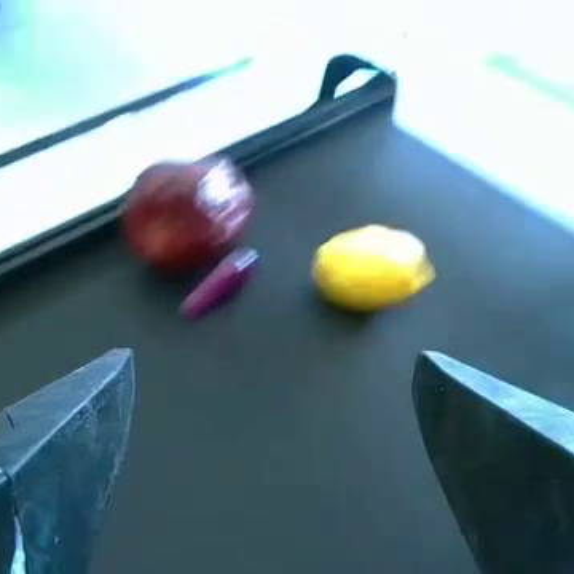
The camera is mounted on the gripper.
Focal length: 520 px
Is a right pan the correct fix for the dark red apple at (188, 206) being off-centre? No.
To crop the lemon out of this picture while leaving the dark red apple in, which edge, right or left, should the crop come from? Right.
